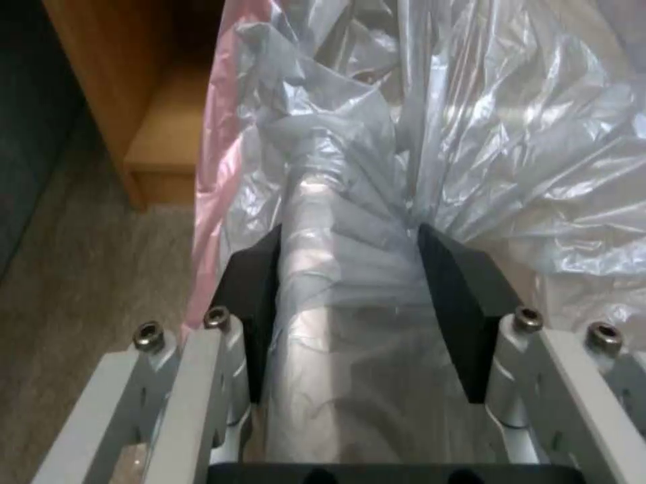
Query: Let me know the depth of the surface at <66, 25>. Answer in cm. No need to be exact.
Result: About 31 cm.
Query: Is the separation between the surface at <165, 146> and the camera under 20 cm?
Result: No.
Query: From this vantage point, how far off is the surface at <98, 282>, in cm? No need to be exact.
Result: About 39 cm.
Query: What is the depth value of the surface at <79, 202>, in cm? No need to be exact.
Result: About 44 cm.
